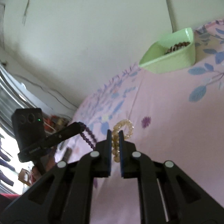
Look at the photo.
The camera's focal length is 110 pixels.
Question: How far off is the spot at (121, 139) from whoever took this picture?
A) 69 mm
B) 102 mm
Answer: B)

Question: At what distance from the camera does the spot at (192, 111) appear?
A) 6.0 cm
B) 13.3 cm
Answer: B)

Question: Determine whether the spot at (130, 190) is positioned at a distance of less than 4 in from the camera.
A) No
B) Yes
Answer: A)

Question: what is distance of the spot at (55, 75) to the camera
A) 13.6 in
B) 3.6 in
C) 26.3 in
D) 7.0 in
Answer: C)

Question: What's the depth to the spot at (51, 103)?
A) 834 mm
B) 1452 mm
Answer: A)

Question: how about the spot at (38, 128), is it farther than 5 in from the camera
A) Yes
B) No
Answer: A)

